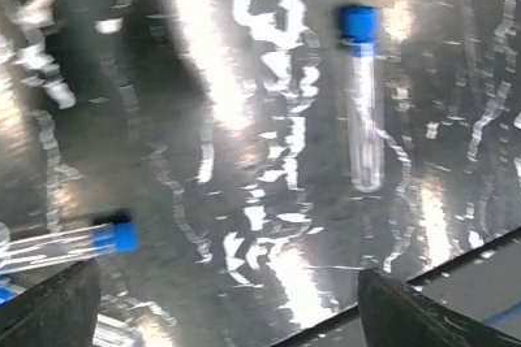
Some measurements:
Input: With the camera turning leftward, would whatever is at the centre of the current view leave the shot later or earlier than the blue-capped tube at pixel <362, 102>?
(A) later (B) earlier
Output: A
Input: Starting a slow downward pan at the top of the picture, which would a viewer see before the other: the blue-capped tube or the blue cap at pixel <357, 20>?
(A) the blue cap (B) the blue-capped tube
Output: A
Input: If this picture were rotated 90 degrees counterclockwise, which of the blue cap at pixel <357, 20> or the blue-capped tube would be further left?
(A) the blue cap (B) the blue-capped tube
Output: A
Input: Does dragging the blue-capped tube leftward take it away from the middle of the image?
(A) yes (B) no
Output: B
Input: If this photo were rotated a quarter turn clockwise, which part would the blue cap at pixel <357, 20> end up in, bottom or top?
(A) bottom (B) top
Output: A
